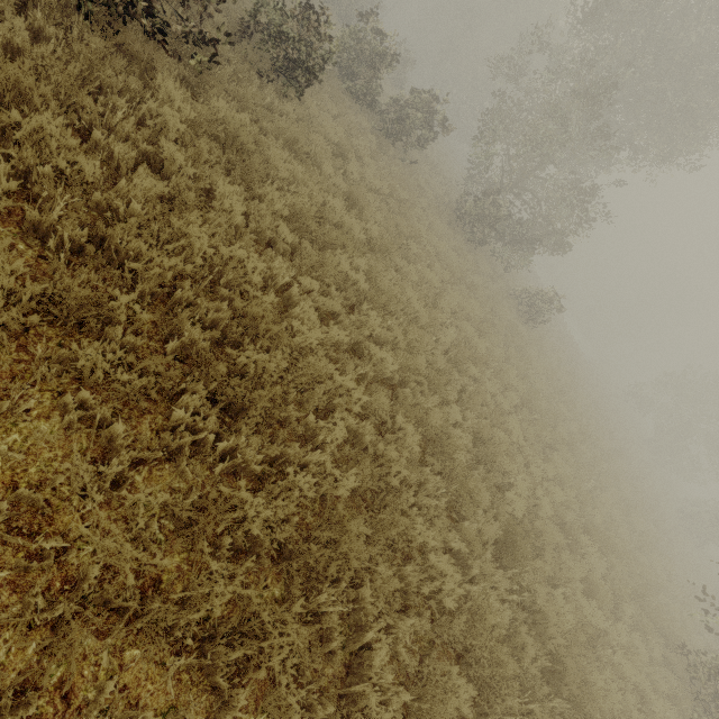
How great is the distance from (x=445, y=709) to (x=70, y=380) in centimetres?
478

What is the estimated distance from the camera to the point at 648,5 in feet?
49.4

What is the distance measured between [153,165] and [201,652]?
18.7 ft

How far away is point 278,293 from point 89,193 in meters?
2.59

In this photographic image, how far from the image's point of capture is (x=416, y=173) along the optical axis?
18.1m

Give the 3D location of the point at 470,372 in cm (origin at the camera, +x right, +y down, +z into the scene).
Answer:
(277, 32, 899)

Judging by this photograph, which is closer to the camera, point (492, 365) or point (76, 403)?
point (76, 403)

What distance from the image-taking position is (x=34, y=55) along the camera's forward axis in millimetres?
3949

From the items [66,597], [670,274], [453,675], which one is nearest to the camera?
[66,597]

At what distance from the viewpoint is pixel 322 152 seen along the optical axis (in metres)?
8.91

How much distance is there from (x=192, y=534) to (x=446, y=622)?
11.1 ft

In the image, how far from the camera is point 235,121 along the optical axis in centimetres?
615

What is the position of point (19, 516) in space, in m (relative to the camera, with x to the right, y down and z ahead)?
(-2.36, 1.09, 2.49)

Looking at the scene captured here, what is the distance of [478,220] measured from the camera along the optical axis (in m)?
17.5

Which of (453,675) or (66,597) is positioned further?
(453,675)

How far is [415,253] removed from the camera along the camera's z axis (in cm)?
1138

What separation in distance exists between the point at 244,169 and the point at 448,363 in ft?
18.6

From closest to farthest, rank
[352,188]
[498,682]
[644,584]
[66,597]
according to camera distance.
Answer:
[66,597], [498,682], [352,188], [644,584]

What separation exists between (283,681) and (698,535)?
3329cm

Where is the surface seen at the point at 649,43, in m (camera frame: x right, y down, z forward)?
(12.05, -13.12, 14.91)

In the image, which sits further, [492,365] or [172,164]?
[492,365]

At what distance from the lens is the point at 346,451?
504 cm
